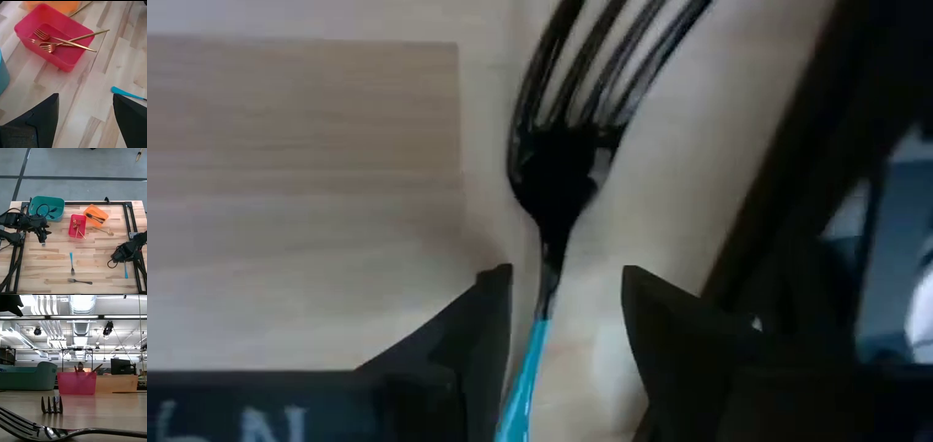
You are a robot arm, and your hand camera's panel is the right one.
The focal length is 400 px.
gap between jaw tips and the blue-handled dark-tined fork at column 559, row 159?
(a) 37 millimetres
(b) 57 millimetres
(a) 37 millimetres

